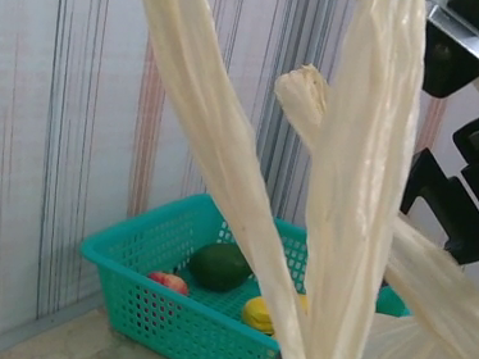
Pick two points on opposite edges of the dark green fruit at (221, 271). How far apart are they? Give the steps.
Real size ≈ 6.5 cm
Opposite edges: (207, 246), (230, 288)
Size in pixels = sqrt((230 - 207)^2 + (288 - 246)^2) = 48 px
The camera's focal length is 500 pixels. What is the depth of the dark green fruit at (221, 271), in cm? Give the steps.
Distance = focal length * real size / size in pixels = 500 * 6.5 / 48 = 67.7 cm
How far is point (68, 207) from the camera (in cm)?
58.0
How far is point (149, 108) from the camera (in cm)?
64.0
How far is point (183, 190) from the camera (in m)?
0.754
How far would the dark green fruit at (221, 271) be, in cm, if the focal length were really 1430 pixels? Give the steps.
Distance = focal length * real size / size in pixels = 1430 * 6.5 / 48 = 193.6 cm
